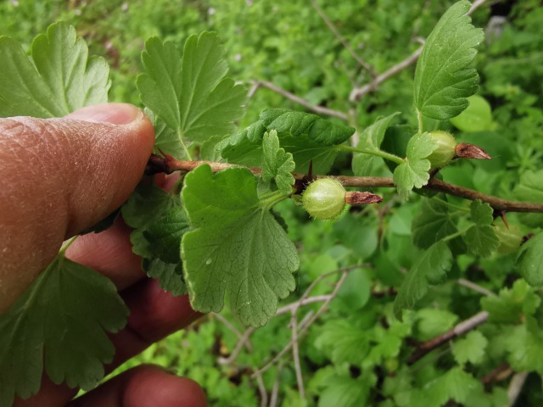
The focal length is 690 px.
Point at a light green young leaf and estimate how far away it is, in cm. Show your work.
Pixel: (234, 246)
Edges: (205, 164), (261, 324)
Size in pixels = √((261 − 205)² + (324 − 164)²) = 170 px
Real size ≈ 3.5 cm
Depth = focal length × real size ÷ size in pixels = 690 × 3.5 ÷ 170 = 14.2 cm
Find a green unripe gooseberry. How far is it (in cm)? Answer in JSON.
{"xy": [324, 198], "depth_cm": 13.6}
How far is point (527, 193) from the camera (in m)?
0.175
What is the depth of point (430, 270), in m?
0.157
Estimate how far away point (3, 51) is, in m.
0.162
